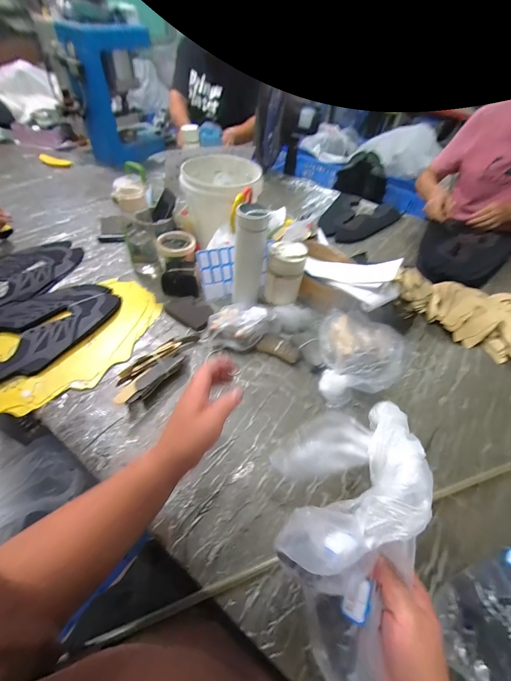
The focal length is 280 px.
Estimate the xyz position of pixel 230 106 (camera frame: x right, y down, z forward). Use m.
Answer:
(-0.111, -1.038, 1.259)

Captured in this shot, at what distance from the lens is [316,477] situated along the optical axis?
1.449 feet

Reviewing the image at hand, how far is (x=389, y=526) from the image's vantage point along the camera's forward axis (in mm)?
251

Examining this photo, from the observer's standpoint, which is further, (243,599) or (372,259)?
(372,259)

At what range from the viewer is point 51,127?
1125 mm

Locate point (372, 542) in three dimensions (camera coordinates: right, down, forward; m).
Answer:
(0.102, 0.176, 0.247)

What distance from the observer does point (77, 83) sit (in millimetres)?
978

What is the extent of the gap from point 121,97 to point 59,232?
0.621 meters

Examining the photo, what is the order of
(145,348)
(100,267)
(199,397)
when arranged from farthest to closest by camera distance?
1. (100,267)
2. (145,348)
3. (199,397)

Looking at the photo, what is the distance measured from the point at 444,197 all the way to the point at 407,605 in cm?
104.3

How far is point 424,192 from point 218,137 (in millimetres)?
776

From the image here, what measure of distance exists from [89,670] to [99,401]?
36.1cm

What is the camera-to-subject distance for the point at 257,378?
566 mm

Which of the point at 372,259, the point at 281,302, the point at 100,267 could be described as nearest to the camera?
the point at 281,302

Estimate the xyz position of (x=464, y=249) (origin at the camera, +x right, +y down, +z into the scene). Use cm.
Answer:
(61.8, -26.9, 83.8)

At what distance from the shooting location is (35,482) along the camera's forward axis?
2.020ft

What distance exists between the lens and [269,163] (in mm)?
1137

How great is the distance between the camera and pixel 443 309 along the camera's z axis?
67.4 centimetres

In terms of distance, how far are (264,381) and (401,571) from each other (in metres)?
0.349

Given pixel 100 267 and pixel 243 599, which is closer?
pixel 243 599

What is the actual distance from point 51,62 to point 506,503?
165.3 centimetres

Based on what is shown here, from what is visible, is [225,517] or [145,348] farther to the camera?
[145,348]

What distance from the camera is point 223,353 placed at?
60.0 cm
